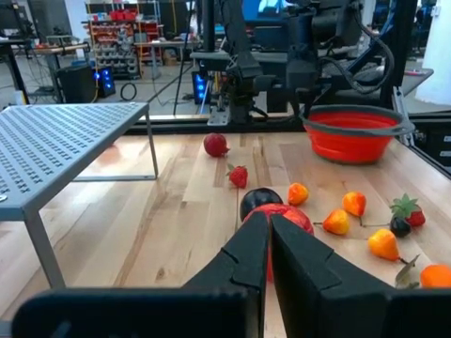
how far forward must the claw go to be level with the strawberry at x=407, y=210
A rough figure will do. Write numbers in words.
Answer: twenty-nine centimetres
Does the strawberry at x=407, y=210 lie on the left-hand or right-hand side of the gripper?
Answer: right
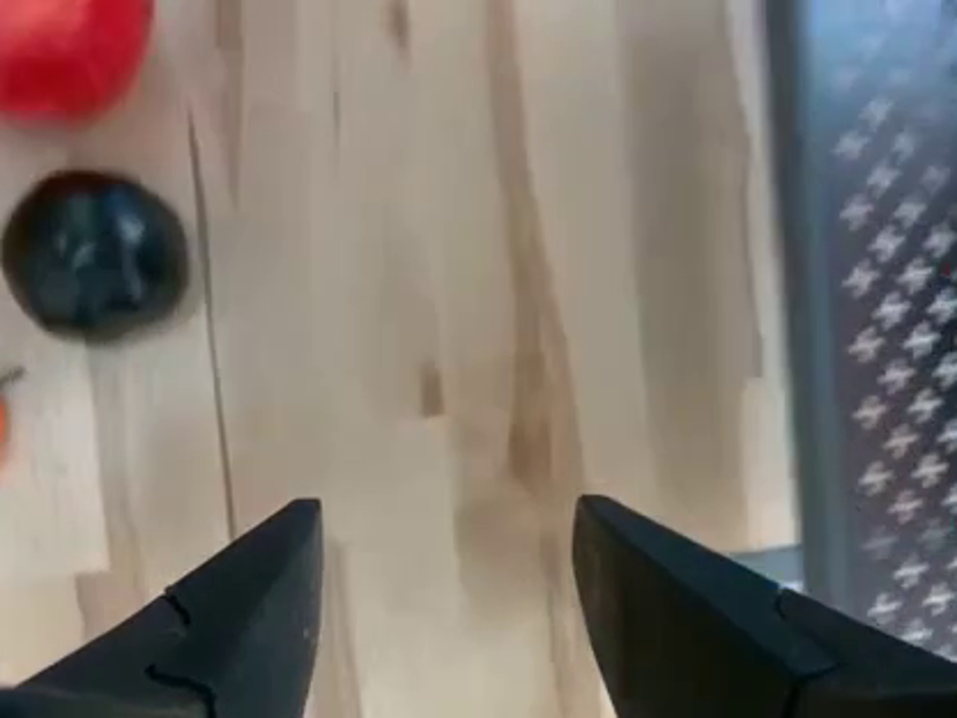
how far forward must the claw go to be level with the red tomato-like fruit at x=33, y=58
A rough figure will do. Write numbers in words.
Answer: thirteen centimetres
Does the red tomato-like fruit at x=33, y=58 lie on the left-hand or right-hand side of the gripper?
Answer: left
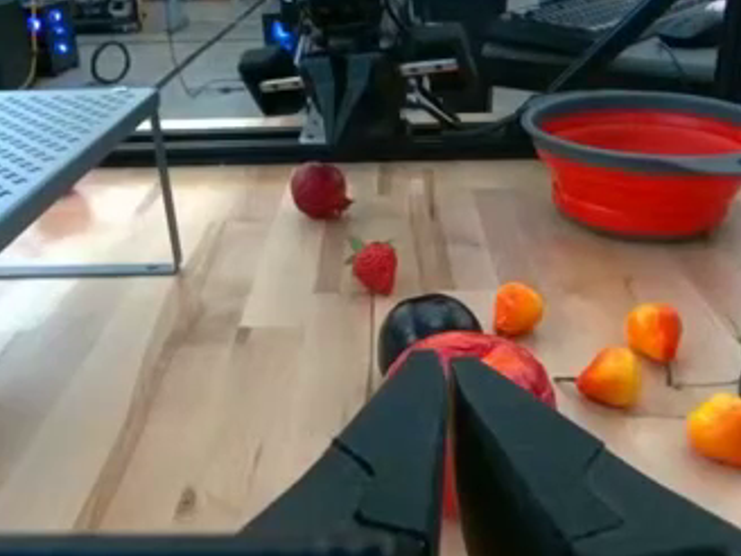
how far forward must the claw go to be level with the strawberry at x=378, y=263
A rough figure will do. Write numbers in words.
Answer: forty centimetres
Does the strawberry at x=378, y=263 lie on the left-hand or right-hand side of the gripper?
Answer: left
